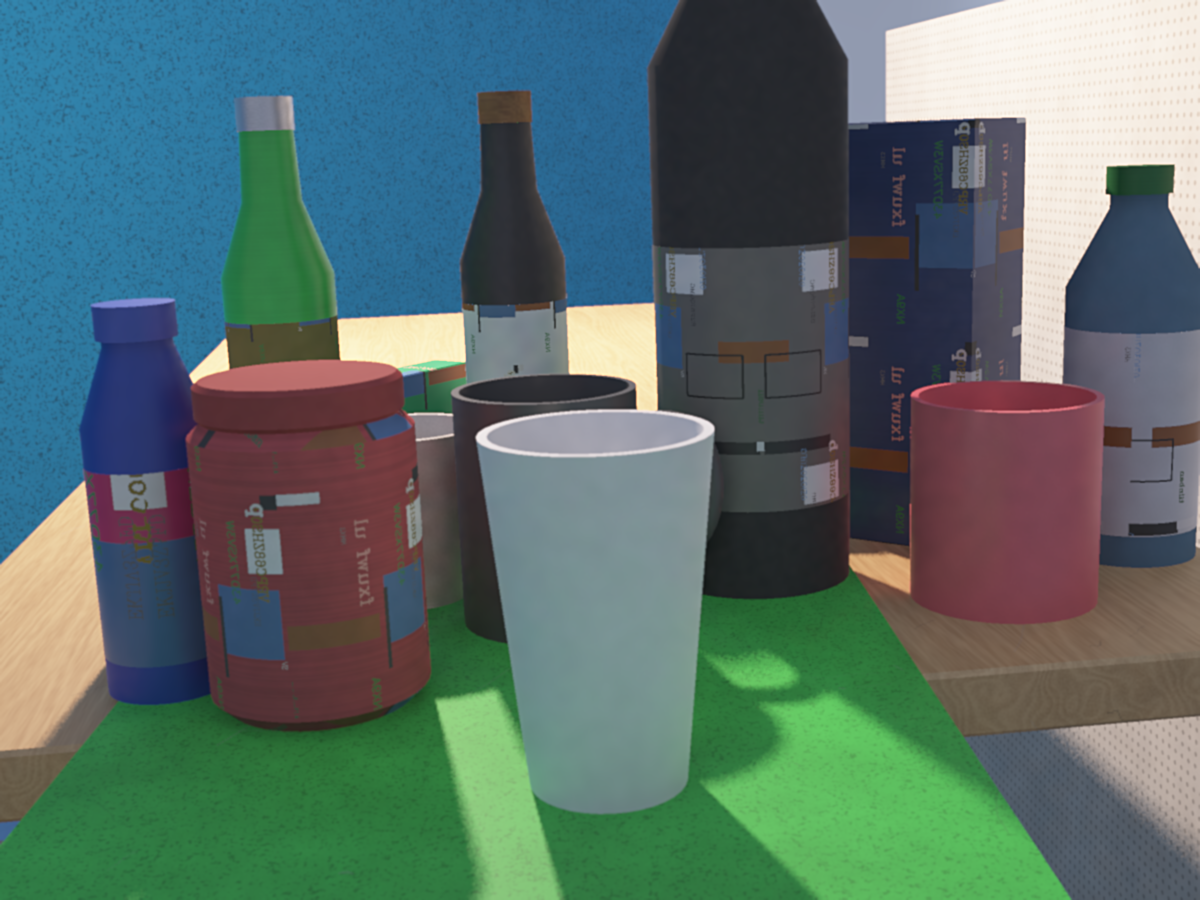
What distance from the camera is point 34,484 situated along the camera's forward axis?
3.21 m

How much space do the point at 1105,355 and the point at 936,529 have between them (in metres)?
0.13

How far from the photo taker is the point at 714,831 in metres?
0.43

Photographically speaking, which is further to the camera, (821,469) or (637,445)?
(821,469)

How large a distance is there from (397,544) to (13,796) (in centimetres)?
16.4

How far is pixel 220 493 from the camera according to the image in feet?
1.64

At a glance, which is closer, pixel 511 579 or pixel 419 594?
pixel 511 579

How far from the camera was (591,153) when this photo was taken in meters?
4.61

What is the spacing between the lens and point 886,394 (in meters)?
0.72

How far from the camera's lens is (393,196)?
396.6 centimetres

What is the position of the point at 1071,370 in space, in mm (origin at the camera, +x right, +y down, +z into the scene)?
(222, -37, 683)

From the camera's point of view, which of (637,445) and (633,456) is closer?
(633,456)

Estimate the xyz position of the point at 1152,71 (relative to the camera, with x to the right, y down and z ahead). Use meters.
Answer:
(0.457, -0.313, 1.200)

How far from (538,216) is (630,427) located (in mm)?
360

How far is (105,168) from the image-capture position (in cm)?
327.2

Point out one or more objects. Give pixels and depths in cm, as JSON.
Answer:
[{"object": "box", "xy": [926, 287], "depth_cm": 69.5}, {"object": "cup", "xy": [601, 596], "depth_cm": 42.2}]

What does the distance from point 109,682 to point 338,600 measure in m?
0.12

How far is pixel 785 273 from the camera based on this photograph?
0.62 metres
